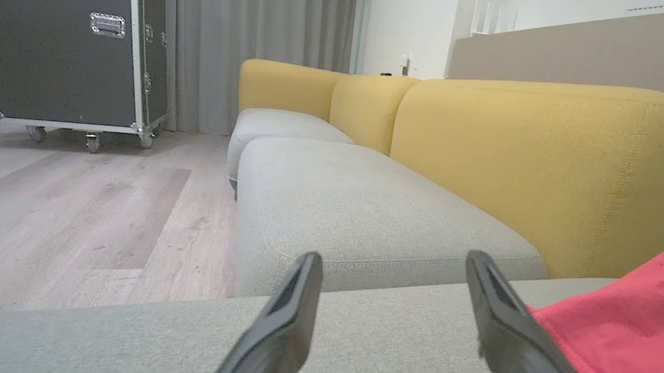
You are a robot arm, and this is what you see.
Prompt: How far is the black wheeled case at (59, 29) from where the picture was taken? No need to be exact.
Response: 85 inches

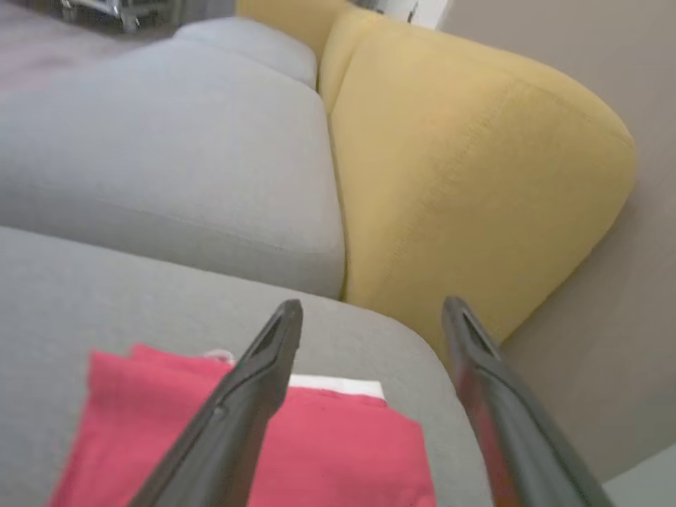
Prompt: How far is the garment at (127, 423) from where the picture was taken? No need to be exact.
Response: 7 inches

